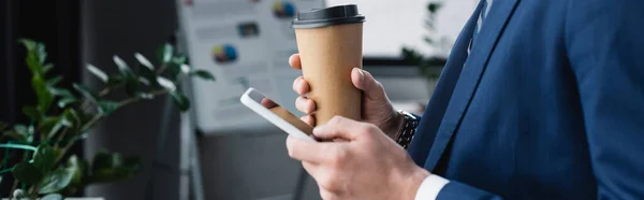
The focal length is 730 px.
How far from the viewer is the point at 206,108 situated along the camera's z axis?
305cm

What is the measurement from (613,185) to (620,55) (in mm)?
130

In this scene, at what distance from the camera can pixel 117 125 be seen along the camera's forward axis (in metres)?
3.18

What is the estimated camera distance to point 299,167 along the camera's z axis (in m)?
4.00

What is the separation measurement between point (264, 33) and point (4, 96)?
45.9 inches

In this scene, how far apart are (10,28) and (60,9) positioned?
253mm

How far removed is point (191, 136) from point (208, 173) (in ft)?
2.74

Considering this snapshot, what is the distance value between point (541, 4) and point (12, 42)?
222 cm

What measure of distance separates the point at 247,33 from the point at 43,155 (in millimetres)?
2222

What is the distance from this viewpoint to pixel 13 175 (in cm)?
105

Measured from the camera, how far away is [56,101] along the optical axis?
267cm

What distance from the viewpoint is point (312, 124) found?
924mm

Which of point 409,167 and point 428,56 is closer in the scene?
point 409,167

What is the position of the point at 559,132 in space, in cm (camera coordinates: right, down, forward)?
(26, 4, 80)

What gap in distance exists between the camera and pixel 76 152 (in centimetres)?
295

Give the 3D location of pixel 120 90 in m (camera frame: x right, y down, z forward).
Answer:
(-0.87, -0.04, 3.14)

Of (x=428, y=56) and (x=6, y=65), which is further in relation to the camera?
(x=428, y=56)

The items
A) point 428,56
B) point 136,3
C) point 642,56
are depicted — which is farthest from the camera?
point 428,56

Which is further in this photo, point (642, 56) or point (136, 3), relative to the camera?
point (136, 3)

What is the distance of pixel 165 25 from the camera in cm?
337

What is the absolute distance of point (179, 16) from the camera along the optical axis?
120 inches

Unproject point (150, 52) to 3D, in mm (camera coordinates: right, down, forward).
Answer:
(-773, -216, 3291)

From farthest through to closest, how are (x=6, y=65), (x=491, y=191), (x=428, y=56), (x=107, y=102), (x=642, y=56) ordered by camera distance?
1. (x=428, y=56)
2. (x=6, y=65)
3. (x=107, y=102)
4. (x=491, y=191)
5. (x=642, y=56)
